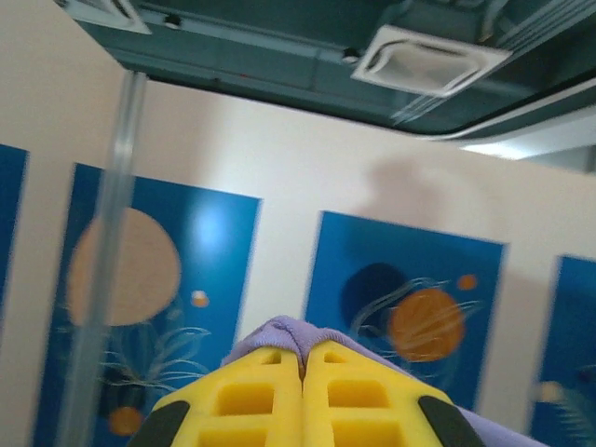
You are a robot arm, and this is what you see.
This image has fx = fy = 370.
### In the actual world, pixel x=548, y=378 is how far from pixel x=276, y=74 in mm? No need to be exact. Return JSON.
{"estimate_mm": 3119}

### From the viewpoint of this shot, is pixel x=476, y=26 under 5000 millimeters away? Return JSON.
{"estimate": true}

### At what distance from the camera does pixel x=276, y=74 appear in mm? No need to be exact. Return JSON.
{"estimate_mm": 3310}

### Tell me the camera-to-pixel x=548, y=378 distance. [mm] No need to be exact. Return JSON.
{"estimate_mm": 802}

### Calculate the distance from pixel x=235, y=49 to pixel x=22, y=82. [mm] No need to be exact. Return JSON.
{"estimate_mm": 3172}

